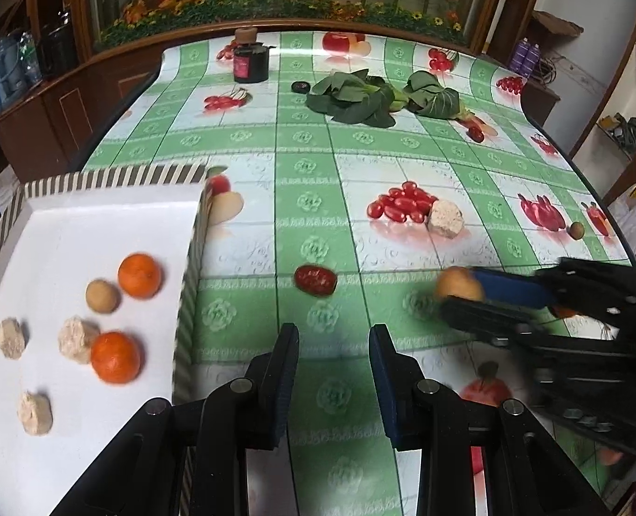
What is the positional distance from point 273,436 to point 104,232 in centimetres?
22.4

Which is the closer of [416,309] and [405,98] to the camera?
[416,309]

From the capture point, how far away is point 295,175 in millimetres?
259

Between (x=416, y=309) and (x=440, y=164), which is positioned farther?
(x=440, y=164)

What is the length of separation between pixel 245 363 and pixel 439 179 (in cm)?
25.6

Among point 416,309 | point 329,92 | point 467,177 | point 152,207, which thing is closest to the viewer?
point 416,309

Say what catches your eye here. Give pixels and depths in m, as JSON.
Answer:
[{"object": "dark jar", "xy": [251, 62], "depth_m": 0.355}, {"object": "striped box", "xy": [187, 296], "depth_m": 0.153}, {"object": "small brown fruit", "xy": [575, 230], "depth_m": 0.256}, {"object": "brown round fruit", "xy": [101, 295], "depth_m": 0.149}, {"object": "dark red date", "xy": [316, 280], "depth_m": 0.183}]

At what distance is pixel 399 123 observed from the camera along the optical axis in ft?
1.130

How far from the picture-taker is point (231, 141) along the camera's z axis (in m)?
0.285

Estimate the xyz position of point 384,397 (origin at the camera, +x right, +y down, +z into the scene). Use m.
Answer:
(0.021, 0.044, 0.082)

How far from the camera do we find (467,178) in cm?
29.0

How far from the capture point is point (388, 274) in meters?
0.207

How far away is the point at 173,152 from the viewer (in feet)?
0.889

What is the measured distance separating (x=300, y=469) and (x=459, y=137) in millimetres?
422

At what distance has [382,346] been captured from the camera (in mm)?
101

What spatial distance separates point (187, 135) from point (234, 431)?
0.325 metres

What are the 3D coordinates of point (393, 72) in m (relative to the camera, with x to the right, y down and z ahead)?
(0.141, -0.359, 0.456)

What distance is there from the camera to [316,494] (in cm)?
11.9
